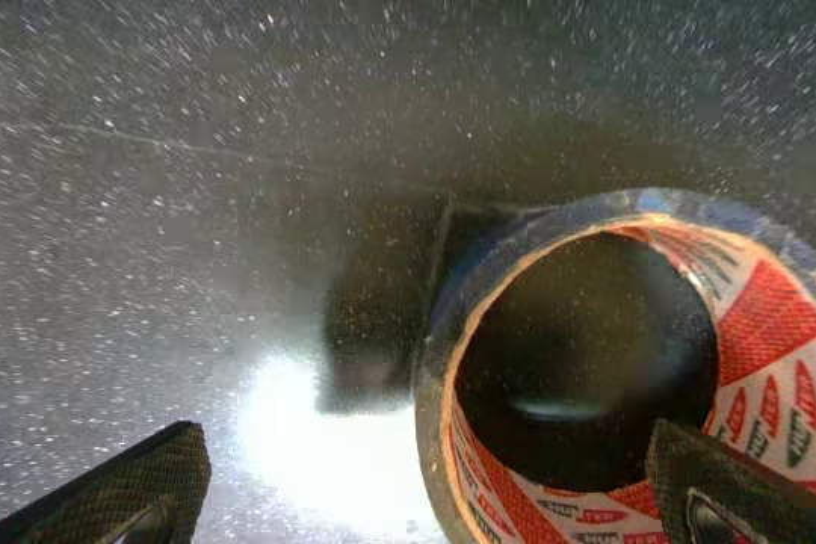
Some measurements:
Operator: In this picture, the tape at (794, 348) is left of the gripper or right?
A: right
B: left
Robot: A
Operator: Distance from the jaw tips to the tape at (794, 348) along the approach axis? Round it.
Robot: 0.01 meters.
